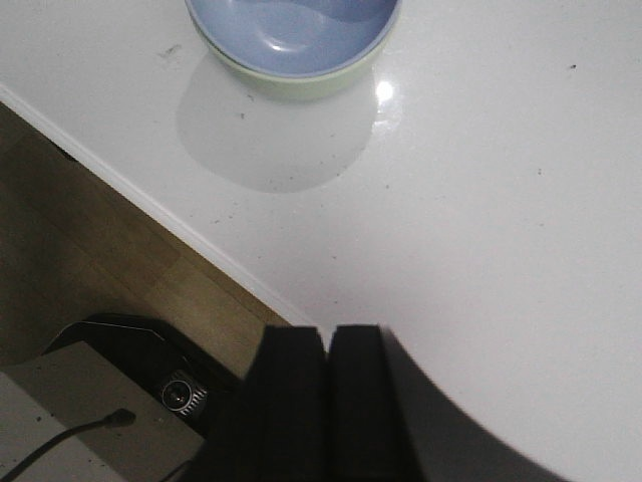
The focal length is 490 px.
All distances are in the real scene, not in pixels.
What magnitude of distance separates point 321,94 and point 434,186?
97 mm

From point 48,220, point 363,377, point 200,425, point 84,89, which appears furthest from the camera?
point 48,220

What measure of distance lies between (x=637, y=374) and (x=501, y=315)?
3.40 inches

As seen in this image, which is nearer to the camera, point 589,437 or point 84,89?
point 589,437

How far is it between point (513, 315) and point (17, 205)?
3.859 feet

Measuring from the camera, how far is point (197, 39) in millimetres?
366

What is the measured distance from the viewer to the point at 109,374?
828 mm

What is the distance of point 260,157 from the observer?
340mm

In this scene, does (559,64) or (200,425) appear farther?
(200,425)

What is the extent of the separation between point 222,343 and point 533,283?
0.85m

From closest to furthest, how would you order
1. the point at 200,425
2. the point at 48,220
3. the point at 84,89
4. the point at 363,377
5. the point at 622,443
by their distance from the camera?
the point at 363,377
the point at 622,443
the point at 84,89
the point at 200,425
the point at 48,220

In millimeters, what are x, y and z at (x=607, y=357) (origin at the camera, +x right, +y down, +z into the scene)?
(177, 78, 304)

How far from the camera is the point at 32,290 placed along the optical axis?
3.596 feet

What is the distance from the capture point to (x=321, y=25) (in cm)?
35.9

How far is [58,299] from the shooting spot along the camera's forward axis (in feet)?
3.58

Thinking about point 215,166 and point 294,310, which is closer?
point 294,310

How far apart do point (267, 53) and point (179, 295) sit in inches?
32.59

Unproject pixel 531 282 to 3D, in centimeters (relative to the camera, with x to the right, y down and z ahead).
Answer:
(13.6, 3.4, 31.7)

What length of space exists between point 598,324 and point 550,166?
108mm

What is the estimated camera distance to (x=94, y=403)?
28.41 inches

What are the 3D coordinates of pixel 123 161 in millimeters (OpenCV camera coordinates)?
(-132, -46, 337)

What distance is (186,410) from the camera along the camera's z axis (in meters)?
0.89

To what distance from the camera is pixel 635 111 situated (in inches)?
13.94
